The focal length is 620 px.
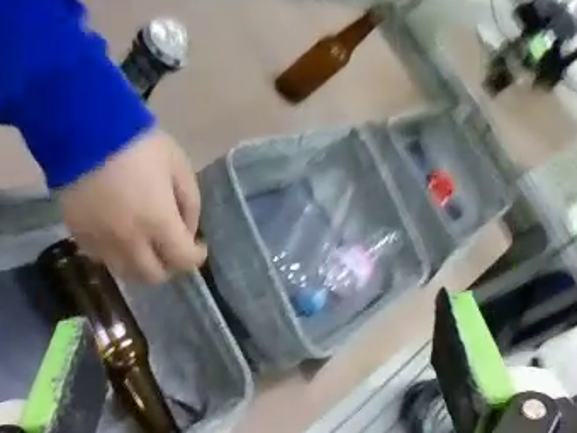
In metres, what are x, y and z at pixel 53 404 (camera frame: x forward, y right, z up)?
(0.107, -0.043, -0.036)

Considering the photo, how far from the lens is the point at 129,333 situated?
0.484m

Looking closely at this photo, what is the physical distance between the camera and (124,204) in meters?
0.375

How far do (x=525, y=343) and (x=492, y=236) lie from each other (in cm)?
124.3

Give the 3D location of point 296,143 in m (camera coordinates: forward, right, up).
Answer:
(0.666, 0.009, 0.079)

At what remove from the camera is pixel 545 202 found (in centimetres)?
186.6

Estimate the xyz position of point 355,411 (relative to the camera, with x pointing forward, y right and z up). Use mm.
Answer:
(877, 101, -288)

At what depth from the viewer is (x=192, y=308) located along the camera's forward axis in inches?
21.15

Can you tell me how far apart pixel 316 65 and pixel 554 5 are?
0.391m

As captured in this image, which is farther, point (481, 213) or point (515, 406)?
point (481, 213)

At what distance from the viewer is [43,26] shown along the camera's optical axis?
354 mm

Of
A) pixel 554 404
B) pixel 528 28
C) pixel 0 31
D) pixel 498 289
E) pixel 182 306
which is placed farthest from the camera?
pixel 498 289

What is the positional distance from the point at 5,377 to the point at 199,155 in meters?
0.359

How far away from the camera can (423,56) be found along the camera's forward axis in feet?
10.757

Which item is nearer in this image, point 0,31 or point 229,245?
point 0,31

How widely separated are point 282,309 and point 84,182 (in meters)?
0.241

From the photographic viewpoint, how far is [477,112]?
6.911ft

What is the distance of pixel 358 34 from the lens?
81.6 centimetres

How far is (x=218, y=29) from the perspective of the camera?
86.3 centimetres

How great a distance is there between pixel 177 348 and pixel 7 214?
0.648ft

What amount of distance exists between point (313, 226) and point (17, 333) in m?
0.414

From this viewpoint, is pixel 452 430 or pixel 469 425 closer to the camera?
pixel 469 425

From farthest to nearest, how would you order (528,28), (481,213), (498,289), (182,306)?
(498,289), (481,213), (528,28), (182,306)
